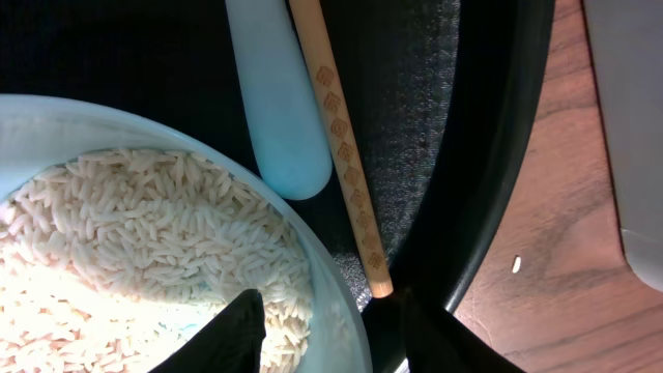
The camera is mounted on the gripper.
How far into the scene is the spot at pixel (421, 214), counting from the camera? [cm] No need to be exact. Number only. Answer: 11
Compute the norm of the vector from the spot at pixel (233, 31) to the spot at pixel (183, 213). [cm] No need to be exact. Number only. Answer: 5
Is the gap between the camera and the spot at pixel (380, 271) smaller than 5.8 centimeters? Answer yes or no. Answer: no
Which is farther away in this picture, the spot at pixel (233, 31) or the spot at pixel (617, 276)? Answer: spot at pixel (617, 276)
i need the depth for the spot at pixel (183, 213)
[cm] No need to be exact. Number only. Answer: 10
how far is it the spot at pixel (421, 214) to the spot at pixel (269, 263)
[cm] No need to be exact. Number only. Answer: 5
